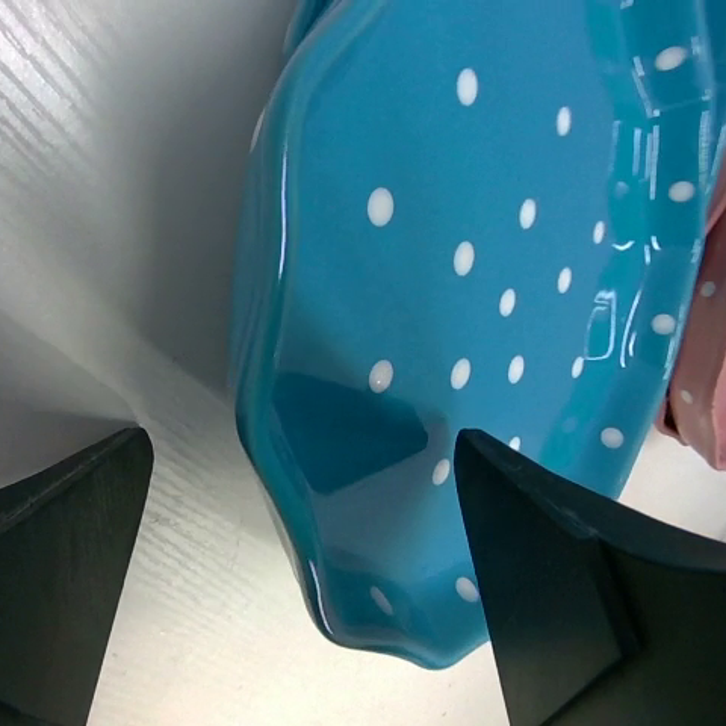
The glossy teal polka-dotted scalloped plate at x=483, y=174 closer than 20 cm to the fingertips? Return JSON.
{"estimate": true}
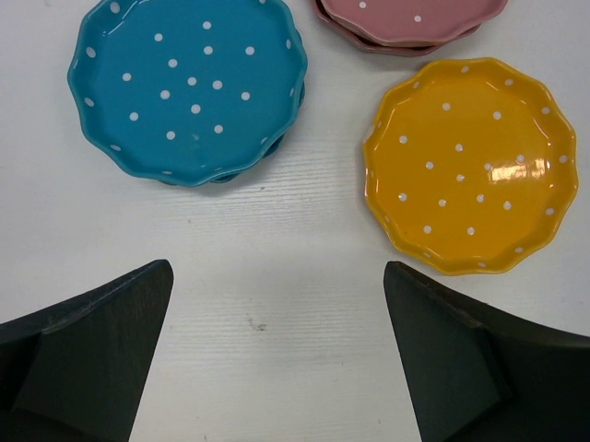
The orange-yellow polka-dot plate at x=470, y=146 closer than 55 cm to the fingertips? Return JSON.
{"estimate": true}
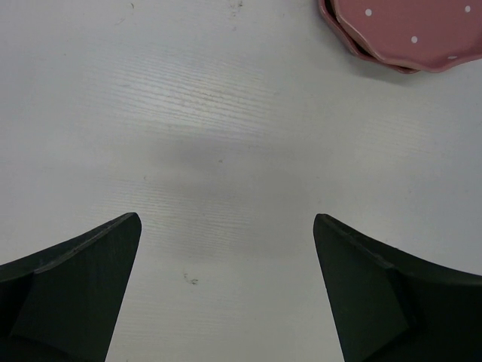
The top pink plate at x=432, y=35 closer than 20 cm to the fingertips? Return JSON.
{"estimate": false}
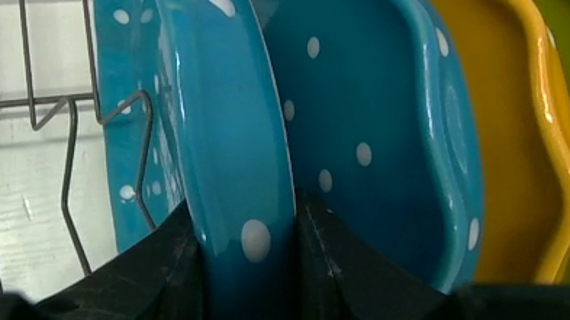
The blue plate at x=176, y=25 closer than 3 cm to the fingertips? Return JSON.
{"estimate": false}
